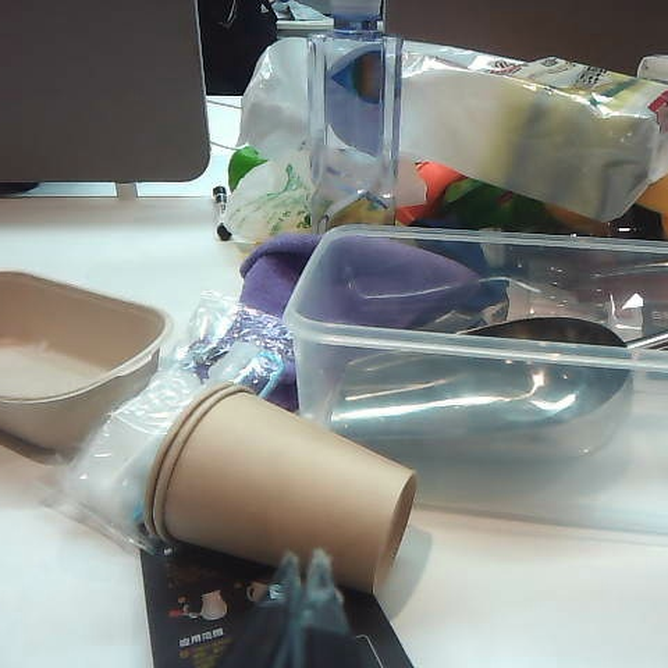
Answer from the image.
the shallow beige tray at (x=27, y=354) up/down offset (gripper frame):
5.7 inches down.
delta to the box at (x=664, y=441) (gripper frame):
5.6 inches right, 4.0 inches down, 6.4 inches forward.
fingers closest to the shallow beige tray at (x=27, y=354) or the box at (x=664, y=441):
The box.
